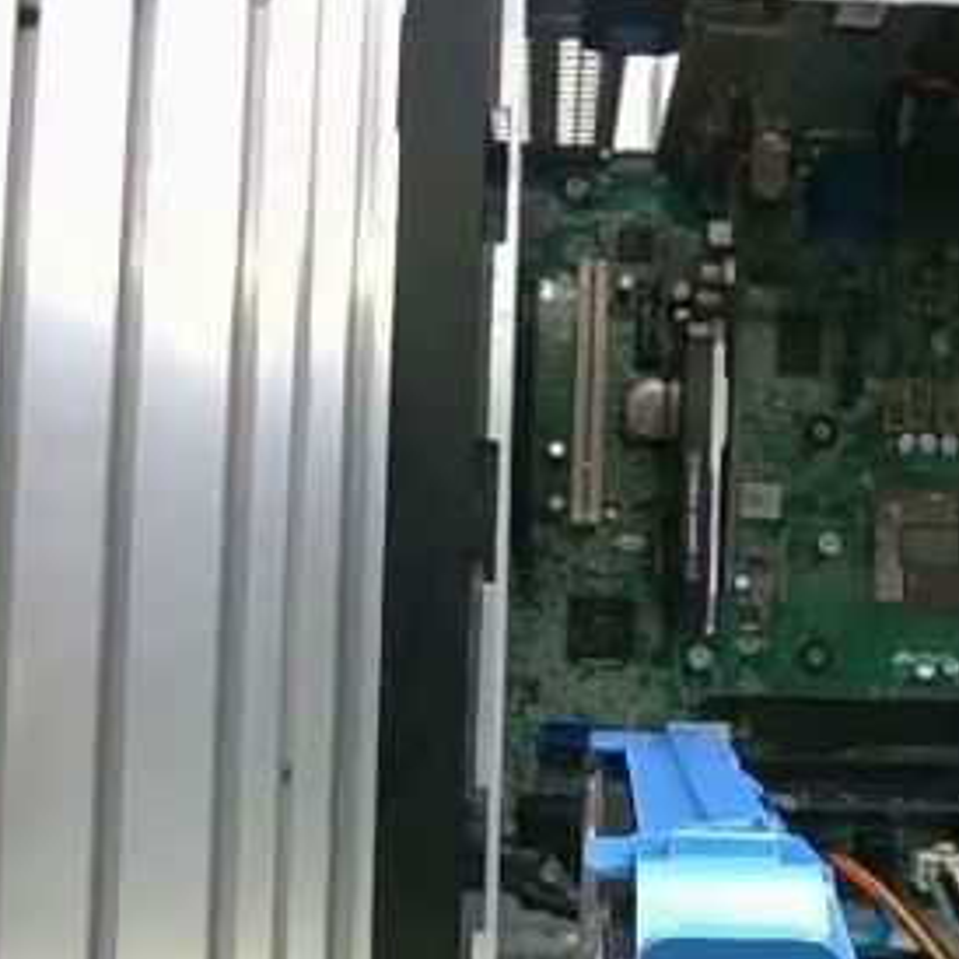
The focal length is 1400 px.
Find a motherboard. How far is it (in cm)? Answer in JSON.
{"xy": [859, 495], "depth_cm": 46.4}
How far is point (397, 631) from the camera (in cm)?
29.9
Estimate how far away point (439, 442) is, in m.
0.302
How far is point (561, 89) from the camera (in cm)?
40.3
